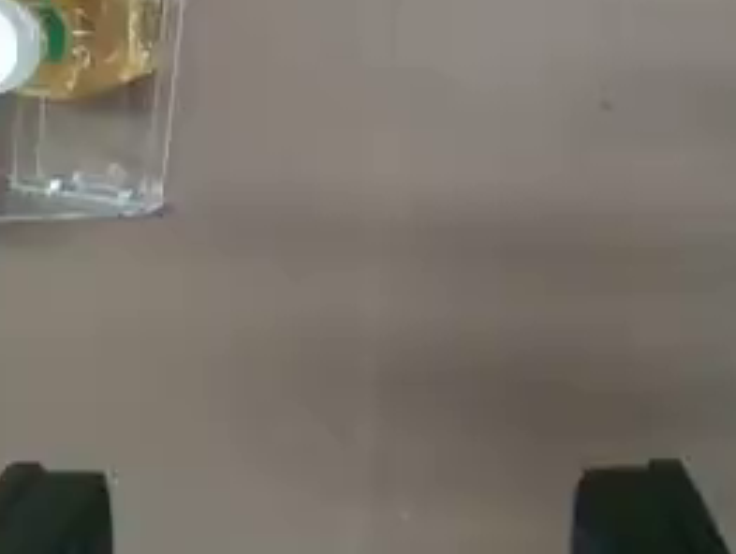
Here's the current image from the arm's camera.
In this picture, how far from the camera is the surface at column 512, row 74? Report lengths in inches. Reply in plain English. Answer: The distance between the lens and the surface at column 512, row 74 is 22.6 in.
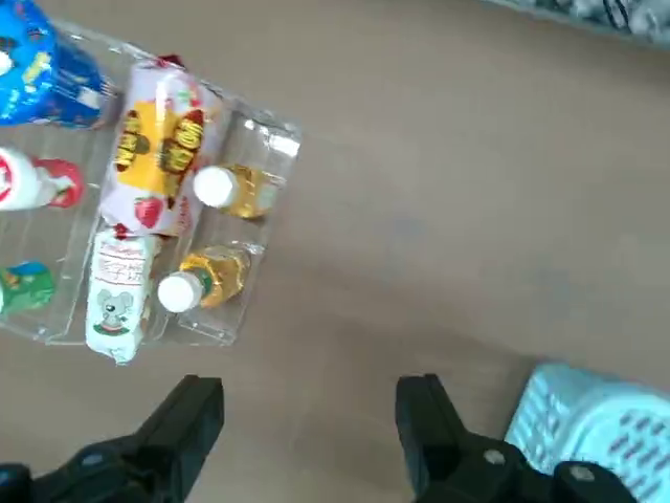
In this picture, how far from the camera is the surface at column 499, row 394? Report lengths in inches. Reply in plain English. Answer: The distance between the lens and the surface at column 499, row 394 is 22.3 in.
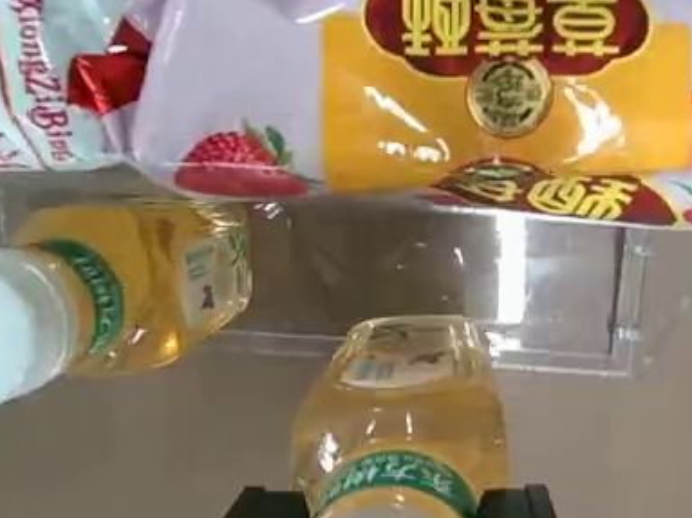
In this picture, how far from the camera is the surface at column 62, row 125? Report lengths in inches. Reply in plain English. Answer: The distance between the lens and the surface at column 62, row 125 is 6.8 in.
